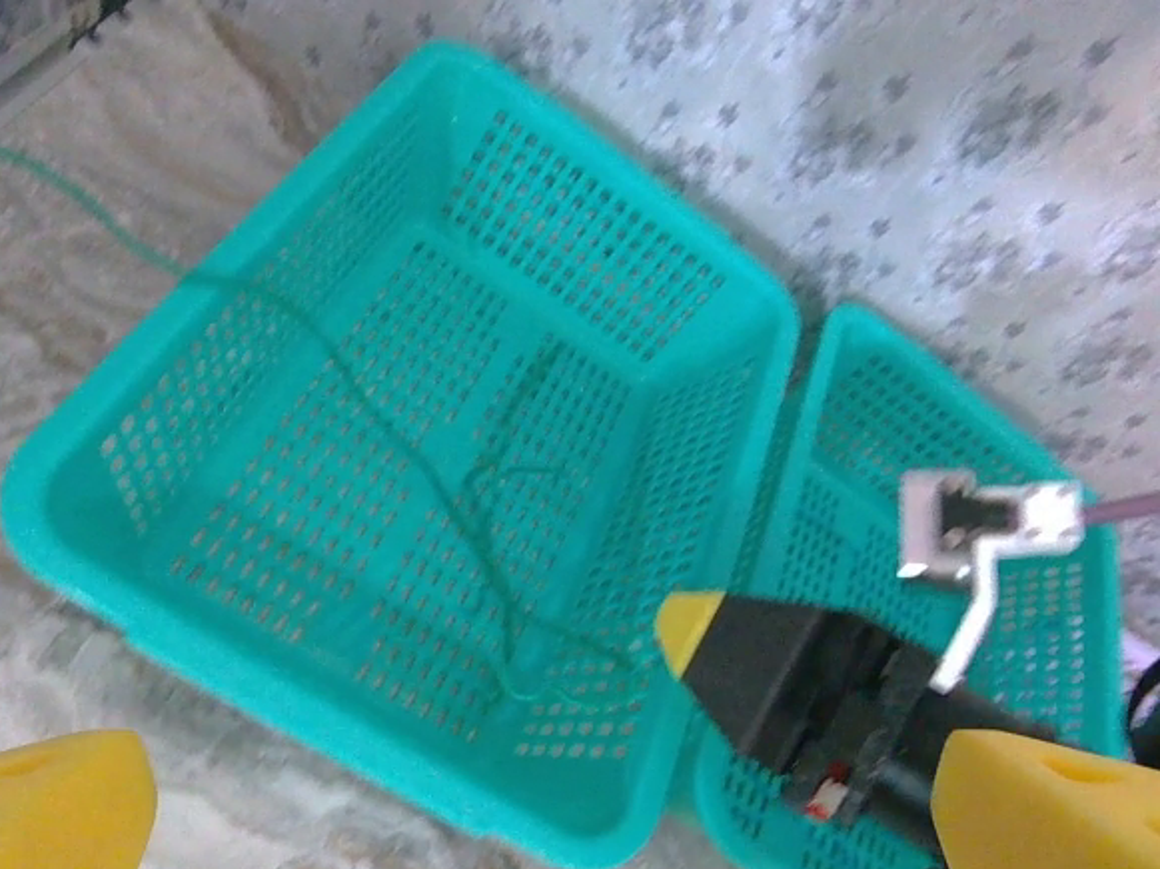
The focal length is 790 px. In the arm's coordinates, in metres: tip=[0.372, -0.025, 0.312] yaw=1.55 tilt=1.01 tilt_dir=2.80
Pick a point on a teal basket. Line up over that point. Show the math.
Teal basket: at (478, 298)
Going straight down, the gripper lands at: (225, 854)
Gap right in the picture ≈ 0.092 m
Gap up in the picture ≈ 0.317 m
Picture right, in the arm's axes = (cos(yaw), sin(yaw)) = (cos(1.55), sin(1.55)) = (0.021, 1.000)
Picture up, in the arm's axes = (-sin(yaw), cos(yaw)) = (-1.000, 0.021)
Move = gap right * picture right + gap up * picture up = 0.092 * (0.021, 1.000) + 0.317 * (-1.000, 0.021) = (-0.315, 0.099) m
New position = tip + move = (0.372, -0.025) + (-0.315, 0.099) = (0.057, 0.074) m
Distance to move = sqrt((-0.315)^2 + 0.099^2) = 0.330 m
Lined up already (within 0.02 m)? 0.330 >= 0.02, so no
